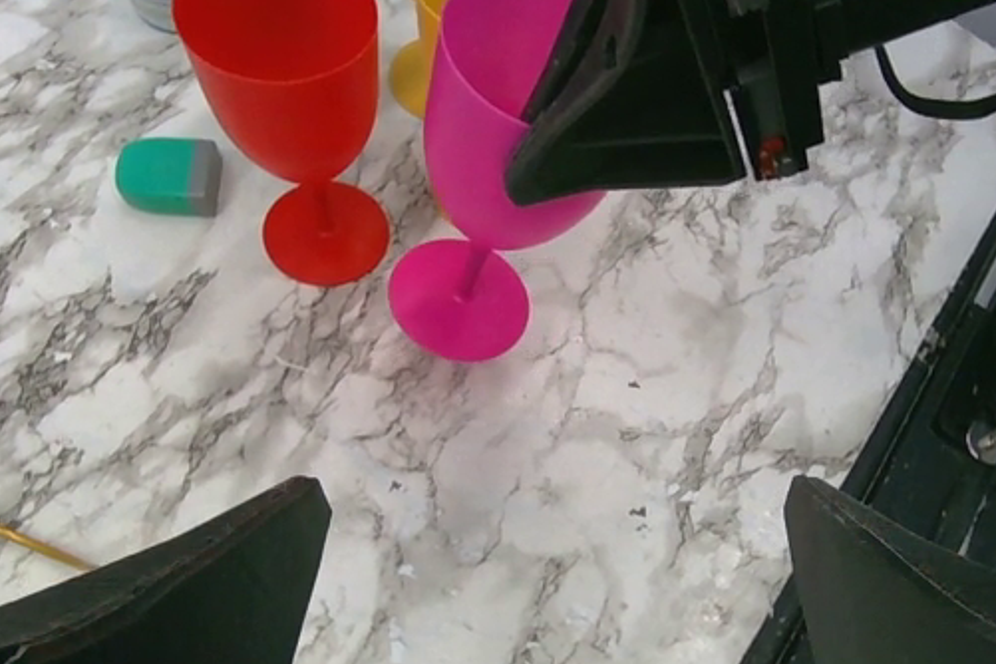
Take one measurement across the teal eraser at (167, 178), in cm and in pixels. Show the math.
Real span ≈ 4.6 cm
Opposite edges: (165, 215), (170, 138)
Span in pixels = √((170 - 165)² + (215 - 138)²) = 77 px
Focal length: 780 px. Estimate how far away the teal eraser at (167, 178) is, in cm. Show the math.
Depth = focal length · real span / span in pixels = 780 · 4.6 / 77 = 46.6 cm
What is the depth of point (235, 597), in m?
0.111
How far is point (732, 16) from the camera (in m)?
0.191
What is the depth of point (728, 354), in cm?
49.9
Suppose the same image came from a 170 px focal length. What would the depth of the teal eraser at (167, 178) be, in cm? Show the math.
Depth = focal length · real span / span in pixels = 170 · 4.6 / 77 = 10.2 cm
